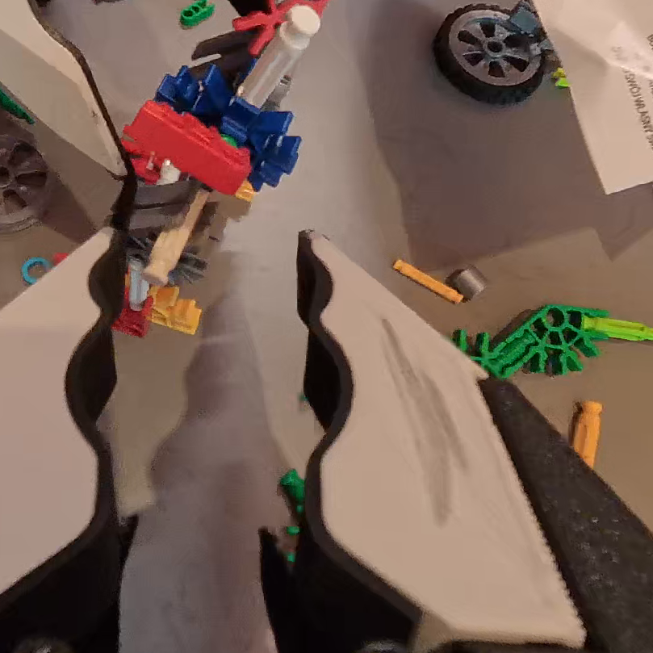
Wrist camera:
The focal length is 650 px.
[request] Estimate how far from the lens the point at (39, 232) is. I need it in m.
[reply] Around 0.204 m
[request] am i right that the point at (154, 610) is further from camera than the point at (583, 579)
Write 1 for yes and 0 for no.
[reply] 1
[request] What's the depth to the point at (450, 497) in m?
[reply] Around 0.080 m
